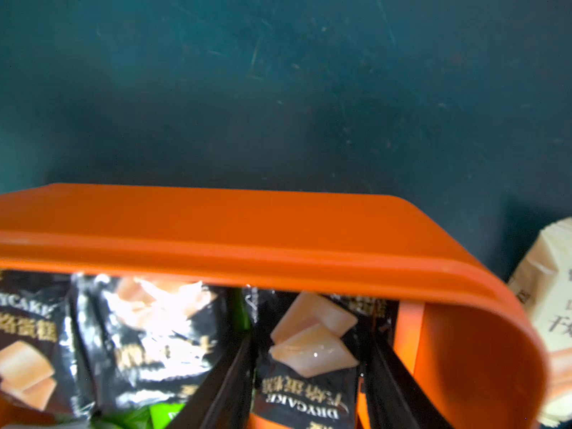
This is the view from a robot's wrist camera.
camera-to-pixel (212, 51) distance: 9.5 cm
camera-to-pixel (125, 296) distance: 8.4 cm
camera-to-pixel (548, 248) distance: 8.2 cm
camera-to-pixel (545, 21) distance: 7.7 cm
camera-to-pixel (293, 28) distance: 8.9 cm
